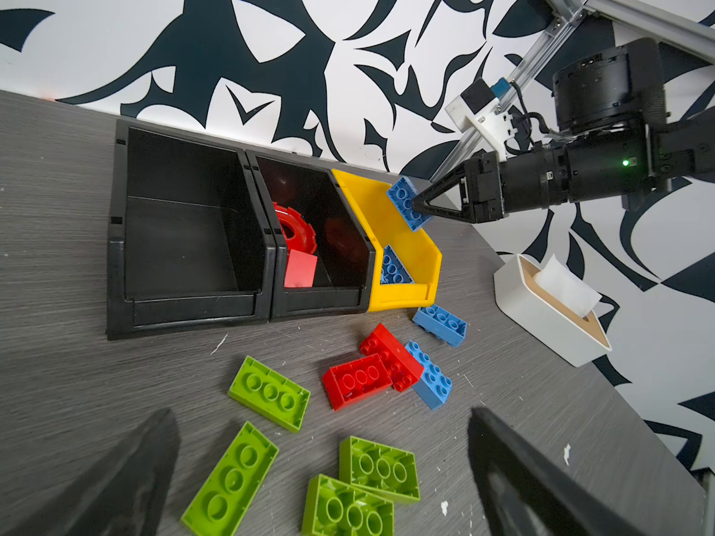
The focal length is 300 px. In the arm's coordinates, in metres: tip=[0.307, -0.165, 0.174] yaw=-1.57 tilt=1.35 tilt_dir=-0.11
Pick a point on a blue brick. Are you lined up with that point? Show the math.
Blue brick: at (403, 199)
Where the gripper would land, going straight down: (211, 528)
Offset right in the picture ≈ 0.150 m
Offset up in the picture ≈ 0.307 m
Picture right, in the arm's axes = (cos(yaw), sin(yaw)) = (cos(-1.57), sin(-1.57)) = (0.001, -1.000)
Picture up, in the arm's axes = (-sin(yaw), cos(yaw)) = (1.000, 0.001)
Move = offset right · picture right + offset up · picture up = 0.150 · (0.001, -1.000) + 0.307 · (1.000, 0.001) = (0.307, -0.150) m
Goal = tip + move = (0.307, -0.165) + (0.307, -0.150) = (0.614, -0.315) m
Distance to move = √(0.307² + (-0.150)²) = 0.342 m
Lined up (within 0.02 m)? 0.342 ≥ 0.02, so no
